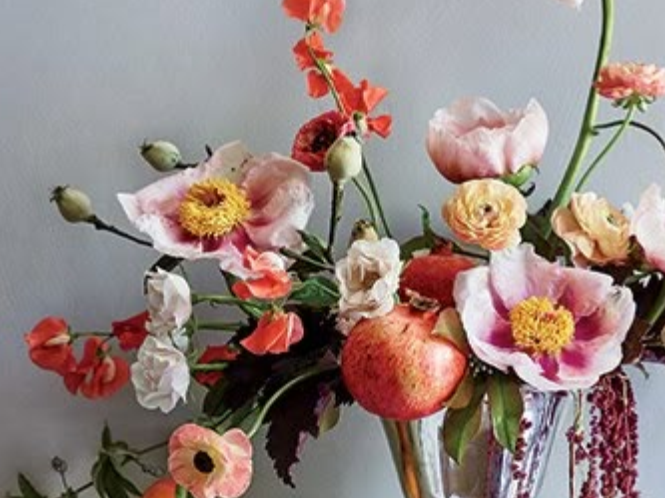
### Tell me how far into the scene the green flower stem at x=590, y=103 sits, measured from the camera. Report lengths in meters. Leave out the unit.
1.79

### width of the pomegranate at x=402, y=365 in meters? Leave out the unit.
0.08

